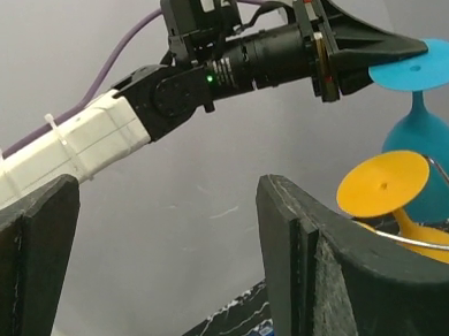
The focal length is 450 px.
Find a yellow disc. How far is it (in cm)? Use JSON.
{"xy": [387, 181], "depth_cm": 35.7}
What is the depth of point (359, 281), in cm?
6.6
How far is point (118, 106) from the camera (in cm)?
40.7
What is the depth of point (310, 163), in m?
0.878
